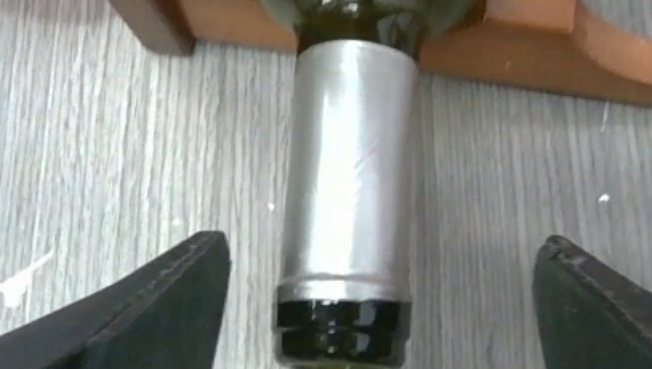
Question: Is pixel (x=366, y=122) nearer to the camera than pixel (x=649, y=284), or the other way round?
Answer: pixel (x=366, y=122)

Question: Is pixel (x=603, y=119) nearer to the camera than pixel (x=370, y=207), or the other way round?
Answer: pixel (x=370, y=207)

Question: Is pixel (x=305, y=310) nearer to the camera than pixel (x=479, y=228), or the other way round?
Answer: pixel (x=305, y=310)

